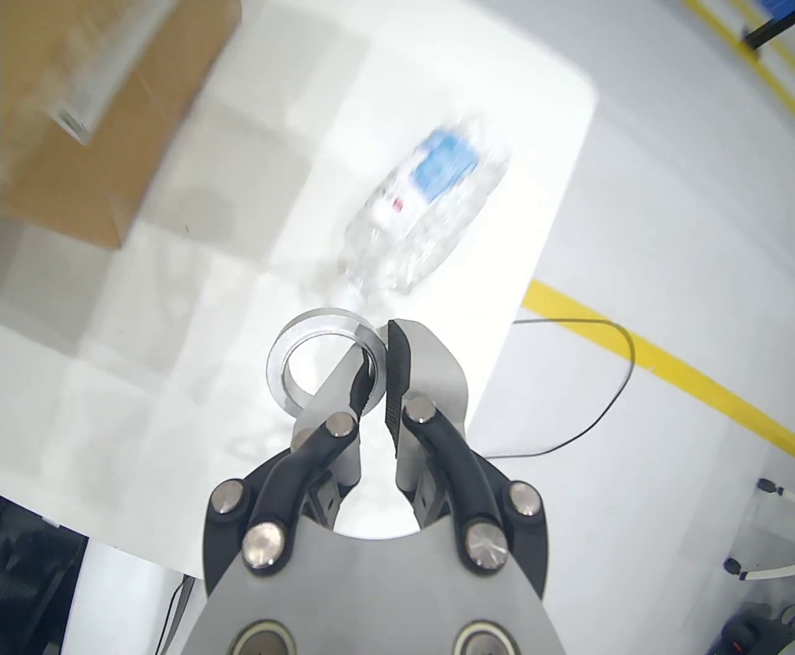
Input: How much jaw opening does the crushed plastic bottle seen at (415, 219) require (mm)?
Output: 77mm
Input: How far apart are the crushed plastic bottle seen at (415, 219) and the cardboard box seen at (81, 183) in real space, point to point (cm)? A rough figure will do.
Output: 21cm
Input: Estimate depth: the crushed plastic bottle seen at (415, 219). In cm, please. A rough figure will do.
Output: 23cm
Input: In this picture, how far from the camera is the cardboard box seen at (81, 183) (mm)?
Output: 170mm
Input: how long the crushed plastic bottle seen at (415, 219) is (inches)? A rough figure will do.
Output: 6in
